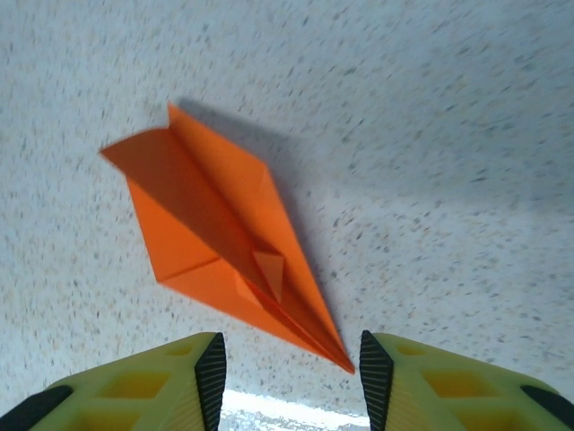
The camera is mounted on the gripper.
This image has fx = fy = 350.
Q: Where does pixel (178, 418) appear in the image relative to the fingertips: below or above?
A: In the image, pixel (178, 418) is below the fingertips.
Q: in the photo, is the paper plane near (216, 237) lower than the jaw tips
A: No.
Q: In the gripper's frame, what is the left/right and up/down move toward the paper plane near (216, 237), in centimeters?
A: You'd move 4.3 cm to the left and 2.6 cm down.
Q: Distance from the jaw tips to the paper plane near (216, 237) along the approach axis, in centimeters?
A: 10.7 cm or so.
